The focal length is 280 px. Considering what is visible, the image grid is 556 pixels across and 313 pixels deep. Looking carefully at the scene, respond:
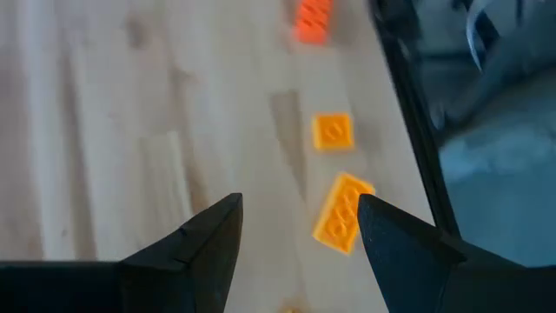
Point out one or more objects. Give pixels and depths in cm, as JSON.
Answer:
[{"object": "long orange block", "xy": [341, 211], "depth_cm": 25.1}]

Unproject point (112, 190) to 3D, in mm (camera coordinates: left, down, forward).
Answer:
(156, 30, 260)

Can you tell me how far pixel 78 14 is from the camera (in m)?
0.285

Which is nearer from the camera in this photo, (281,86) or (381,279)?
(381,279)

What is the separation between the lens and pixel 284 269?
0.261m

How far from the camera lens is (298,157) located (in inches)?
10.99

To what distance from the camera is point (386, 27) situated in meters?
0.302

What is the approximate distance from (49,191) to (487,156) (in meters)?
0.434

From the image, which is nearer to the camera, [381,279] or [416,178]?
[381,279]

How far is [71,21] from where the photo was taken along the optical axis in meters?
0.283

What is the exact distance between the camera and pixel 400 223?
8.1cm

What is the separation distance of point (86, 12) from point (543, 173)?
19.98 inches

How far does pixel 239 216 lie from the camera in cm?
9.5

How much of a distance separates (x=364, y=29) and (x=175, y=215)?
0.900ft

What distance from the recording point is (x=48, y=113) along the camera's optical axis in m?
0.266

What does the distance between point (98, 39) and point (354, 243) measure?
326 millimetres

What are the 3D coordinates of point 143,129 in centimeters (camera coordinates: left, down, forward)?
(13.2, -2.9, 27.2)
